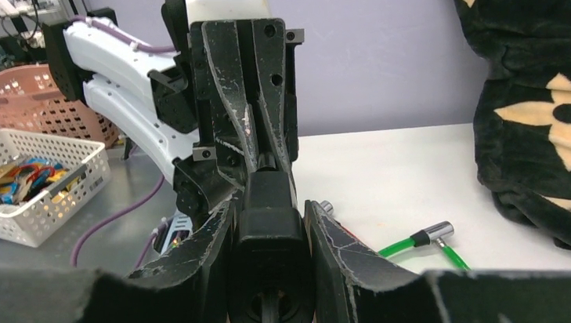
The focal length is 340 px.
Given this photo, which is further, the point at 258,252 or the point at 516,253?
the point at 516,253

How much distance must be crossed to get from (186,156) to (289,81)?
0.833 feet

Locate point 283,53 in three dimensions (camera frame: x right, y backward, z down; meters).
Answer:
(-0.002, -0.215, -0.068)

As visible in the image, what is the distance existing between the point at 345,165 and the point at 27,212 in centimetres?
53.7

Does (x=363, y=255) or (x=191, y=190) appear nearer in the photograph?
(x=363, y=255)

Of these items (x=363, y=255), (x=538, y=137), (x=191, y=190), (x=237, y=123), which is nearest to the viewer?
(x=363, y=255)

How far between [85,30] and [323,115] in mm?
492

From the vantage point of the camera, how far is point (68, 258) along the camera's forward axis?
20.33 inches

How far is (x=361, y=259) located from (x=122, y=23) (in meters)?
0.725

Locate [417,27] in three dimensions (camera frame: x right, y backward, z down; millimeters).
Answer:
(255, -664, -259)

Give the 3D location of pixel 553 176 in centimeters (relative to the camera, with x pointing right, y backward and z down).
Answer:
(36.9, -47.3, 2.0)

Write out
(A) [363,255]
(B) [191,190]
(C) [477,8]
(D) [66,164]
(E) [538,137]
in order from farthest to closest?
(D) [66,164] > (C) [477,8] > (E) [538,137] > (B) [191,190] > (A) [363,255]

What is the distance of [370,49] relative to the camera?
69.0cm

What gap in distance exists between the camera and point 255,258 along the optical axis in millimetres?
98

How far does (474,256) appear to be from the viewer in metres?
0.459

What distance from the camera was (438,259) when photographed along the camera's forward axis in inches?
18.12

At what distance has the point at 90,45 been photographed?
41.3cm

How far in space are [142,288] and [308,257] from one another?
6.5cm

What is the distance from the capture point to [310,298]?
10.3 centimetres

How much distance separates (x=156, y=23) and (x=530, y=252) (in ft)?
2.381

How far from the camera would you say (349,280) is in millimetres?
67

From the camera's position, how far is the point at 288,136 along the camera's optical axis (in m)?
0.246

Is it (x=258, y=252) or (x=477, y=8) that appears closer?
(x=258, y=252)
